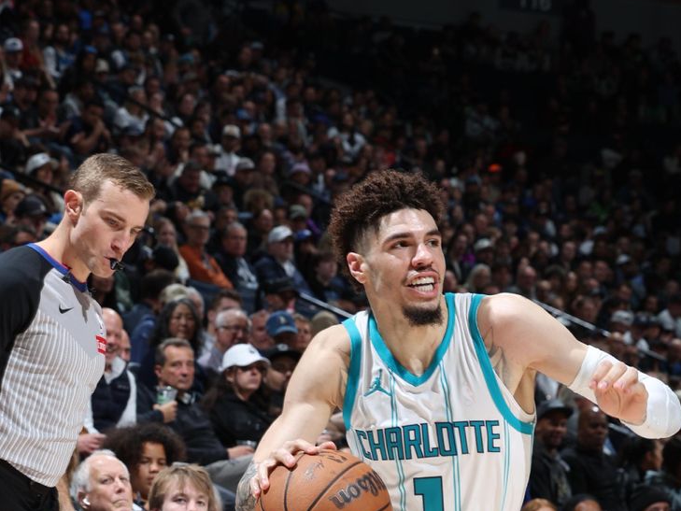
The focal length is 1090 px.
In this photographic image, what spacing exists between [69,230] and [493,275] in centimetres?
1013

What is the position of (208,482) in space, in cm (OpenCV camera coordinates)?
(-62, 107, 515)

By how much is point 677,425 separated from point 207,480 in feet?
8.53

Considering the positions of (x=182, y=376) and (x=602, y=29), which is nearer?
(x=182, y=376)

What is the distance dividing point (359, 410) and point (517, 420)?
0.50 meters

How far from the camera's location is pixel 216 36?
659 inches

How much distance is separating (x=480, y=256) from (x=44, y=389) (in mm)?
10616

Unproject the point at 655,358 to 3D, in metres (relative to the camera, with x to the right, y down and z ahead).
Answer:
(3.65, 1.19, 12.65)

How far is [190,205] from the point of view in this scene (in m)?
10.9

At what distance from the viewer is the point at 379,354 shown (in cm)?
351

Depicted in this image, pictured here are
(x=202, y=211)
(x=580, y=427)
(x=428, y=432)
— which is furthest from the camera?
(x=202, y=211)

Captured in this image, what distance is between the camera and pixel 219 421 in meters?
6.93

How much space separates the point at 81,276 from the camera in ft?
11.4

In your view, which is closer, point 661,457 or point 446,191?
point 661,457

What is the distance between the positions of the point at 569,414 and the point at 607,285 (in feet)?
23.5

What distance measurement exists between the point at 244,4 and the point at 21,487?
1654 centimetres

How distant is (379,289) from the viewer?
11.6 feet

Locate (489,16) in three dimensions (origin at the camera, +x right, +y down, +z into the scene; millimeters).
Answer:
(3083, -4933, 22554)

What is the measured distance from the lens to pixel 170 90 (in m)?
13.8

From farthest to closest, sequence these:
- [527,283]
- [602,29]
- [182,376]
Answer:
[602,29]
[527,283]
[182,376]

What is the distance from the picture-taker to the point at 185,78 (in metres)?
14.1

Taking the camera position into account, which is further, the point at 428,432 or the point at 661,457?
the point at 661,457

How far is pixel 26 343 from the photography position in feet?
10.6
